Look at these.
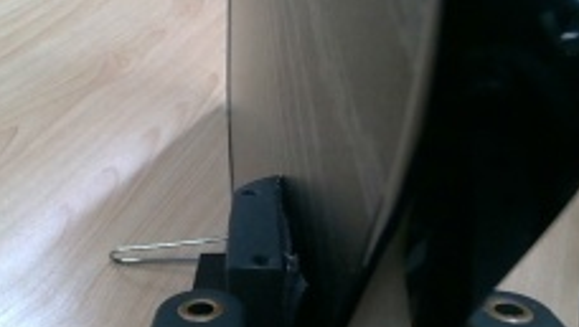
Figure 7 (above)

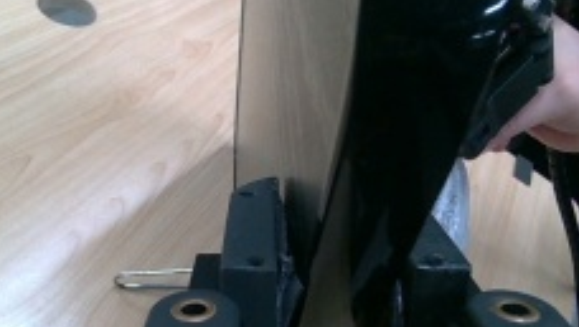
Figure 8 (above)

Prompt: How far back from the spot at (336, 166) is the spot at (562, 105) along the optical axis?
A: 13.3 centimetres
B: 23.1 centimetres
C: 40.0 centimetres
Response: B

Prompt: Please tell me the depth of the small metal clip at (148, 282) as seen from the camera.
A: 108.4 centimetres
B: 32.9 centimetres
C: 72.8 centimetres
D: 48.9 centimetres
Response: B

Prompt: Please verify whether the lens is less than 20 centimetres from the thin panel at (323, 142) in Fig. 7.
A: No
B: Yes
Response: B

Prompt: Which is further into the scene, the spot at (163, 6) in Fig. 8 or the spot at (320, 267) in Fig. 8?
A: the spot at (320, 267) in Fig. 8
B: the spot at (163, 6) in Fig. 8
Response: B

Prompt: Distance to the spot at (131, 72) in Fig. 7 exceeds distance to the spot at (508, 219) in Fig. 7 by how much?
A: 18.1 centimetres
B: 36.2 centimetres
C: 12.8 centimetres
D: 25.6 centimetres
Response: B

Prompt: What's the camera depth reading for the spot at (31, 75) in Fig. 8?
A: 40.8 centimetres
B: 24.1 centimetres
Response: A

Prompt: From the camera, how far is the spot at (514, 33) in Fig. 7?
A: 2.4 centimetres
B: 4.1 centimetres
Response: B

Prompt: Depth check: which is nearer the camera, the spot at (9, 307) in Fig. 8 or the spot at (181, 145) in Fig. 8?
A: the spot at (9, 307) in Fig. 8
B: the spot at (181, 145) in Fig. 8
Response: A

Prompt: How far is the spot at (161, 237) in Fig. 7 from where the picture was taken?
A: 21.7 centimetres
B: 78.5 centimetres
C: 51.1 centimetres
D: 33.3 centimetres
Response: D

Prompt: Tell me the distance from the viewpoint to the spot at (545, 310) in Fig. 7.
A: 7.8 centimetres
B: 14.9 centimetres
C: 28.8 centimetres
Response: A

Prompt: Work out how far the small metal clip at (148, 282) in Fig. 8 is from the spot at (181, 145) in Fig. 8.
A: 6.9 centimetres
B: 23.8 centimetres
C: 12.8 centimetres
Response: C

